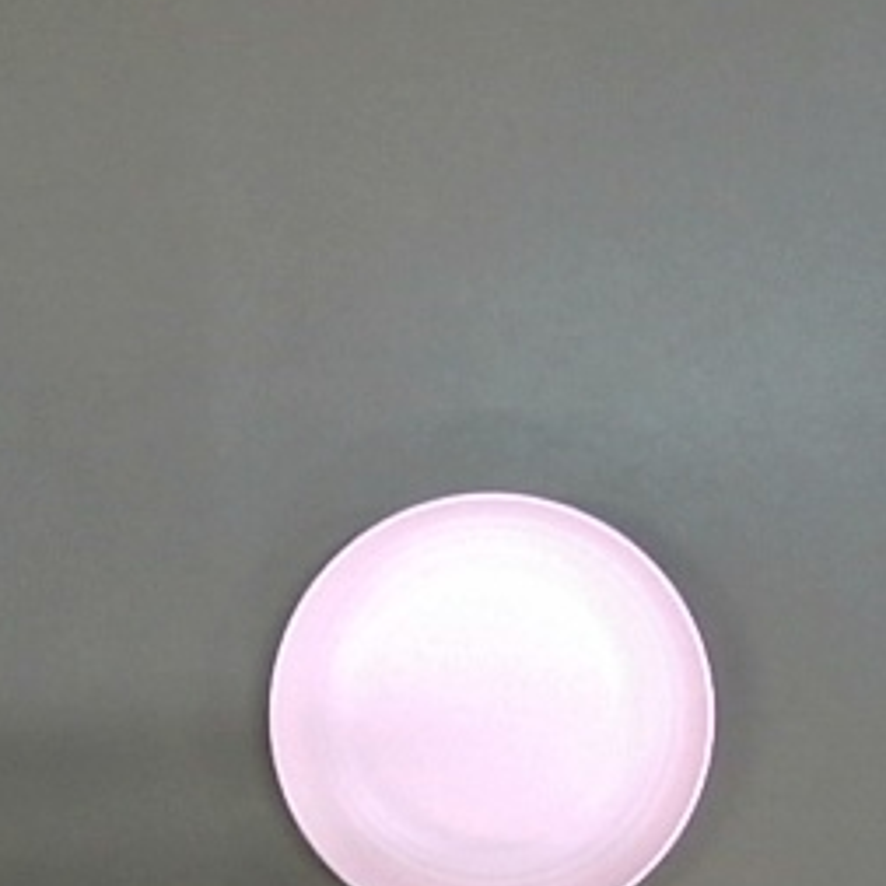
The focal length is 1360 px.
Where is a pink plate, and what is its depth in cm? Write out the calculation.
Pixel: (492, 688)
Opposite edges: (271, 716), (712, 716)
Apparent size = 712 - 271 = 441 px
Real size ≈ 19.6 cm
Distance from the camera = focal length × real size / apparent size = 1360 × 19.6 / 441 = 60.4 cm
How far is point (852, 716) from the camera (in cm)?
62.1
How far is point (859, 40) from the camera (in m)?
0.62
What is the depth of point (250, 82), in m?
0.62
